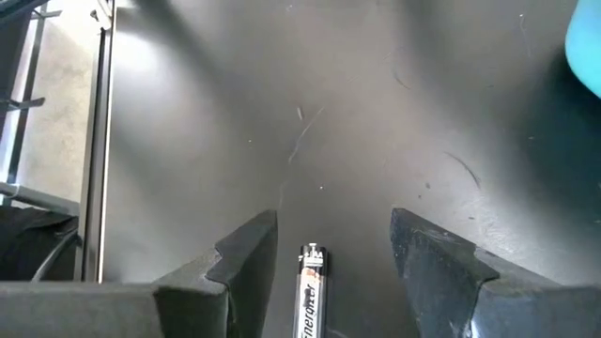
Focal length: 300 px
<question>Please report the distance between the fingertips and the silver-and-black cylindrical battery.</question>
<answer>2.4 inches</answer>
